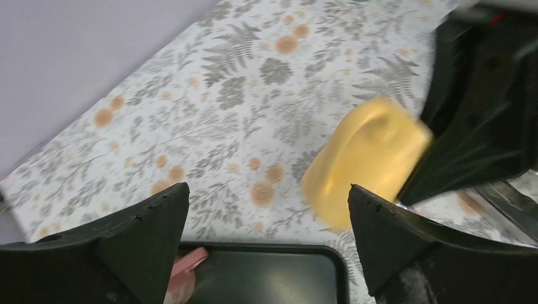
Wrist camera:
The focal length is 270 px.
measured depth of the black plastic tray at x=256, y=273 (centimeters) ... 42.9
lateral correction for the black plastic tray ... left
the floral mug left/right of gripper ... left
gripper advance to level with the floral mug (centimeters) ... 1.7
